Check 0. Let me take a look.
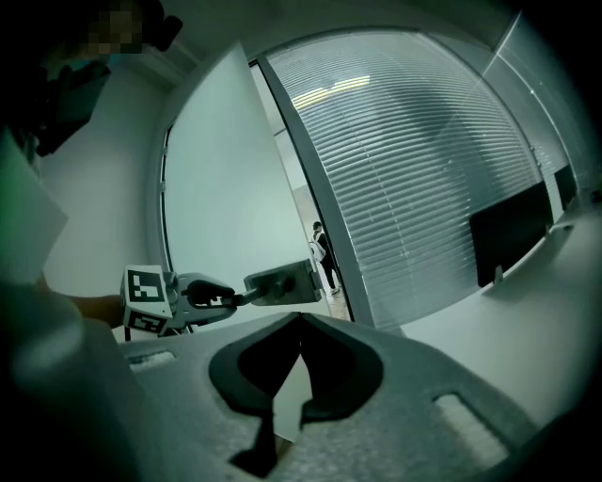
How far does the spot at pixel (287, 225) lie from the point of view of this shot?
45.8 cm
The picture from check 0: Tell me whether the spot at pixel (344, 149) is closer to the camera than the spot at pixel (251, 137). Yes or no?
yes
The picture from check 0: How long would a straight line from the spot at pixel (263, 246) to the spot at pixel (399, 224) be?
43.4 cm
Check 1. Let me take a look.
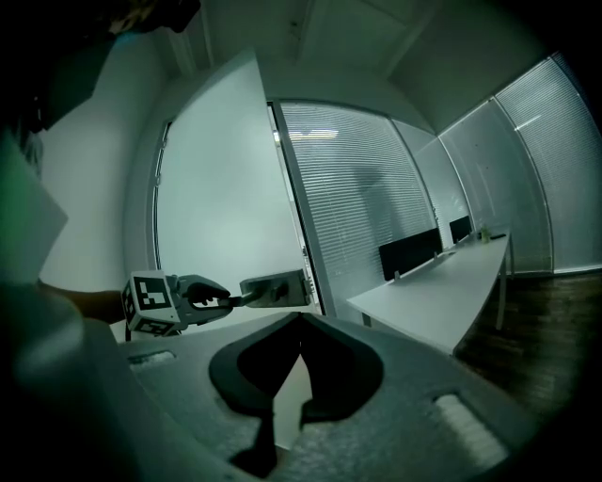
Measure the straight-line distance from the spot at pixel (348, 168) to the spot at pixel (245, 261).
86.9 cm
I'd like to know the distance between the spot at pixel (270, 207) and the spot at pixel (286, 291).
55.6 cm
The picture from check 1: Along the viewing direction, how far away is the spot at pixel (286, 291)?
27.4 cm
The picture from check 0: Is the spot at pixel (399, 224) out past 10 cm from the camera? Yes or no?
yes
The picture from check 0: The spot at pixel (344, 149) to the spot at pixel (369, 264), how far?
36.2 cm
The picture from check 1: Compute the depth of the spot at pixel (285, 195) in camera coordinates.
76.3 cm
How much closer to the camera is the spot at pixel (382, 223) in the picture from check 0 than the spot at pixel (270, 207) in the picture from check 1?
36.4 cm
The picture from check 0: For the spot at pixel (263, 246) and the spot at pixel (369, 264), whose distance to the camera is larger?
the spot at pixel (263, 246)
